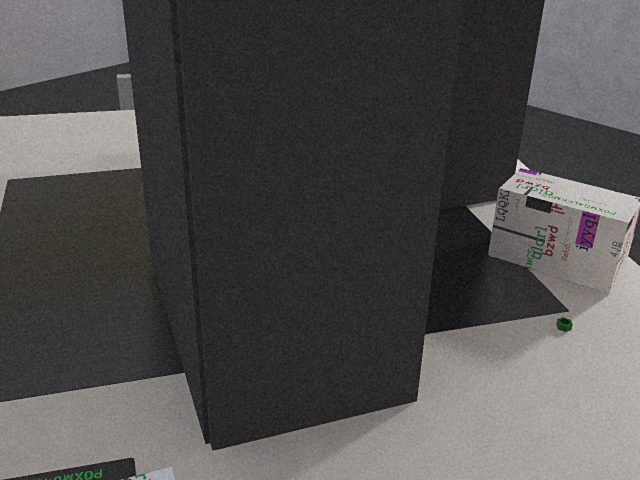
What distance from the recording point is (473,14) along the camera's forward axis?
29.84 inches

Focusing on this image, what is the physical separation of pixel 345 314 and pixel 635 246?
7.972 feet

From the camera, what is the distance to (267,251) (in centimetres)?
46.0

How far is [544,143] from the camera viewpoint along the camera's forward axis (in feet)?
11.55

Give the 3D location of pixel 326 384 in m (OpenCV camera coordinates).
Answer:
(0.005, 0.108, 0.534)

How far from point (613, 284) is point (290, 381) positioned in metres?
0.38

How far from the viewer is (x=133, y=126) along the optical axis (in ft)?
3.61

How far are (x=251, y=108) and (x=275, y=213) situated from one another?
71 millimetres

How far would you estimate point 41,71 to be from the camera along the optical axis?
4.19 m

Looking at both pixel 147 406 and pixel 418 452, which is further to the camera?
pixel 147 406

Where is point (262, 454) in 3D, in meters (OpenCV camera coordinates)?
(-0.042, 0.158, 0.526)

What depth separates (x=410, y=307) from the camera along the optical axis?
52.6cm

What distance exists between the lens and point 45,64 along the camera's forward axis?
4.19 meters

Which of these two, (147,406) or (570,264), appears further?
(570,264)

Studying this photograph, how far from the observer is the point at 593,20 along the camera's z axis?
11.849ft

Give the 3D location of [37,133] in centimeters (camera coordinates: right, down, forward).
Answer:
(-42.3, -15.9, 106.7)

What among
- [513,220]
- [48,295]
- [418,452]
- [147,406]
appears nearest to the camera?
[418,452]

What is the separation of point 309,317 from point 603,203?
37.4 centimetres

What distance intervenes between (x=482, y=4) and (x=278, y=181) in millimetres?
431

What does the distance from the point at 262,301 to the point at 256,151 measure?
0.11m

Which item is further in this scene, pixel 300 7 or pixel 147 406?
pixel 147 406

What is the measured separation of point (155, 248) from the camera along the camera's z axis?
0.69 meters

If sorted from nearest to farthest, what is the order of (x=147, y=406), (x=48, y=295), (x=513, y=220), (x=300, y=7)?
1. (x=300, y=7)
2. (x=147, y=406)
3. (x=48, y=295)
4. (x=513, y=220)
